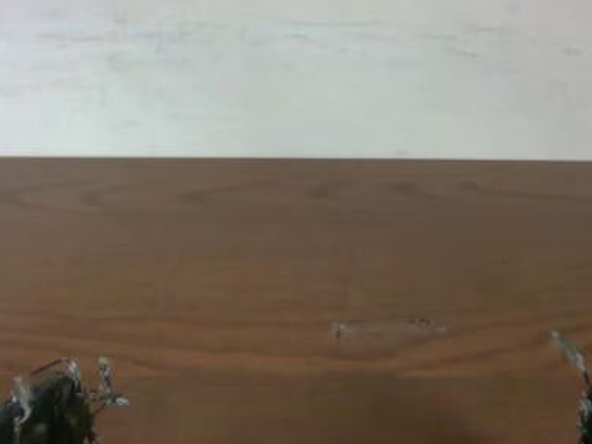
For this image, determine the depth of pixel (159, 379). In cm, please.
about 32.1 cm
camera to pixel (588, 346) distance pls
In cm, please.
about 33.4 cm
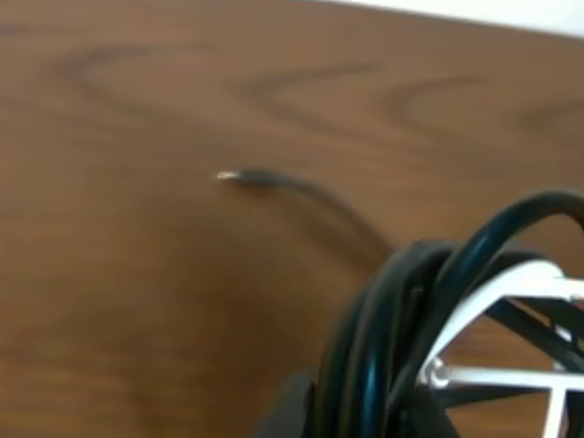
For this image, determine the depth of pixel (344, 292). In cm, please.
about 36.3 cm
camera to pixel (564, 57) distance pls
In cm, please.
about 51.6 cm
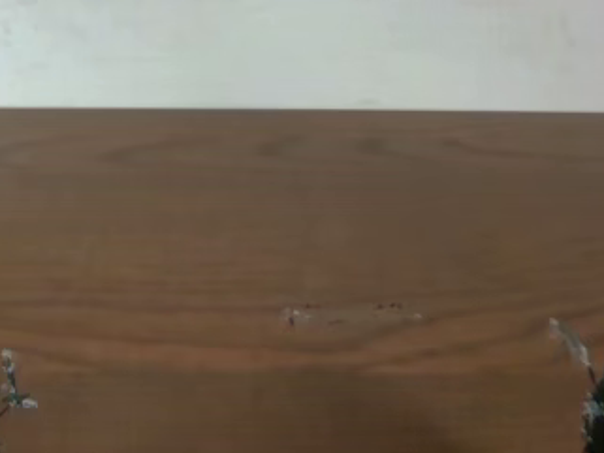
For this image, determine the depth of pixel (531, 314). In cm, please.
about 37.2 cm
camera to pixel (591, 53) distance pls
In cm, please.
about 59.8 cm
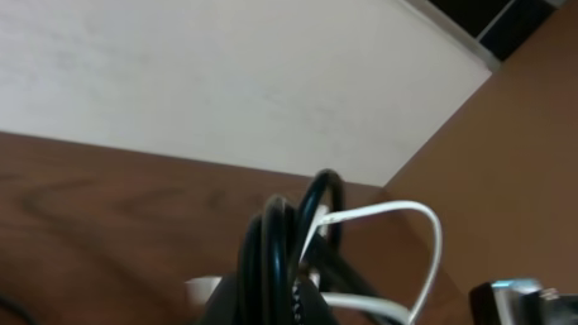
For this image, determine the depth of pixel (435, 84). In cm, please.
about 80.9 cm
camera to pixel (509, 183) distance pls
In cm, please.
about 83.2 cm
